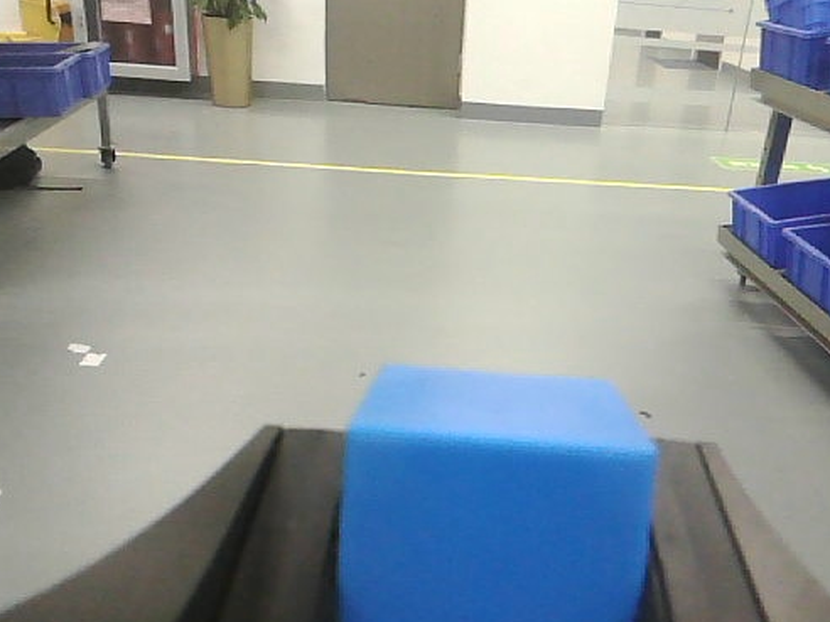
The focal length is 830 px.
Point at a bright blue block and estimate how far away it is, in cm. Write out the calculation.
Location: (495, 518)
Edge pixels: (341, 539), (644, 560)
Size in the image = sqrt((644 - 341)^2 + (560 - 539)^2) = 304 px
Actual size ≈ 3.3 cm
Depth = focal length * actual size / size in the image = 830 * 3.3 / 304 = 9.0 cm
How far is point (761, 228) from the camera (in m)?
2.453
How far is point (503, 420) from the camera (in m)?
0.091
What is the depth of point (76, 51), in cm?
309.6
